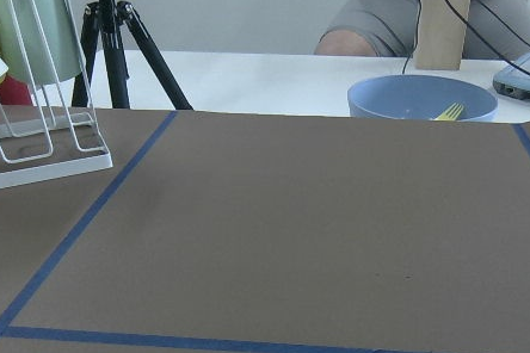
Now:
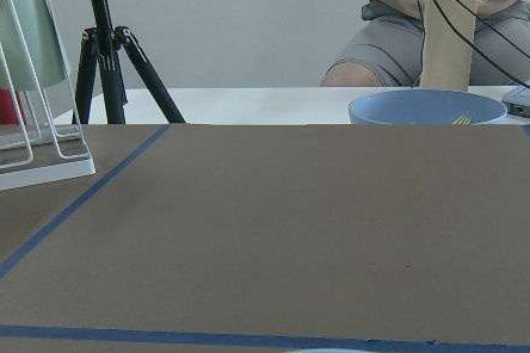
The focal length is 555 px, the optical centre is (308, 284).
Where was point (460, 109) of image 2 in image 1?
[453, 98]
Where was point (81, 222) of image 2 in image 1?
[108, 222]
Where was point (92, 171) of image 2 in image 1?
[109, 164]
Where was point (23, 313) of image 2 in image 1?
[71, 317]
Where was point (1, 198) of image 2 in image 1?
[27, 192]
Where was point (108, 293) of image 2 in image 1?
[144, 299]
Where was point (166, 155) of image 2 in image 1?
[178, 148]
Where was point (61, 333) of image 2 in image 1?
[109, 338]
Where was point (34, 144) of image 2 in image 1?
[50, 132]
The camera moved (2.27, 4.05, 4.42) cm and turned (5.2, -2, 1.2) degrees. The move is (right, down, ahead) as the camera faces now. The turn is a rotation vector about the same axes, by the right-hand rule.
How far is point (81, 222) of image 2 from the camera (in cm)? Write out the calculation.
Same point in image 1: (108, 222)
Lens distortion: small
Corrected for the turn = (108, 222) rotated by (-5.2, 2, -1.2) degrees = (130, 277)
Parallax in y = 277 - 222 = 55 px
Pixels from centre = 277 - 284 = -7 px
Depth = (focal length * move down - pixels from centre * move ahead) / parallax = (555 * 4.05 - (-7) * 4.42) / 55 = (2247.75 - (-30.94)) / 55 = 2278.69 / 55 = 41.4 cm
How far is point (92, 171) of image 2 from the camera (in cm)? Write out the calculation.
Same point in image 1: (109, 164)
Lens distortion: small
Corrected for the turn = (109, 164) rotated by (-5.2, 2, -1.2) degrees = (131, 221)
Parallax in y = 221 - 171 = 50 px
Pixels from centre = 221 - 284 = -63 px
Depth = (focal length * move down - pixels from centre * move ahead) / parallax = (555 * 4.05 - (-63) * 4.42) / 50 = (2247.75 - (-278.46)) / 50 = 2526.21 / 50 = 50.5 cm
